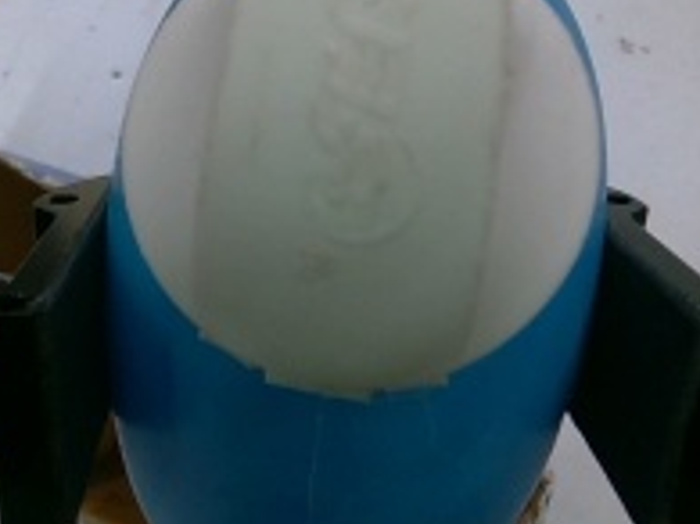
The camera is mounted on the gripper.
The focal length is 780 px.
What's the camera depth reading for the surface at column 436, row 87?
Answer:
approximately 66 mm
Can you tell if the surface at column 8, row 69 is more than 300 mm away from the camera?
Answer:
yes
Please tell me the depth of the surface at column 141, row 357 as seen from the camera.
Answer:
approximately 84 mm
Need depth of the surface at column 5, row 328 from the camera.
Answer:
approximately 73 mm
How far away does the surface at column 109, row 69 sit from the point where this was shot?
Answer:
approximately 437 mm
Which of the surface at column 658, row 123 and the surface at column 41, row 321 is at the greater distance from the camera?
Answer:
the surface at column 658, row 123
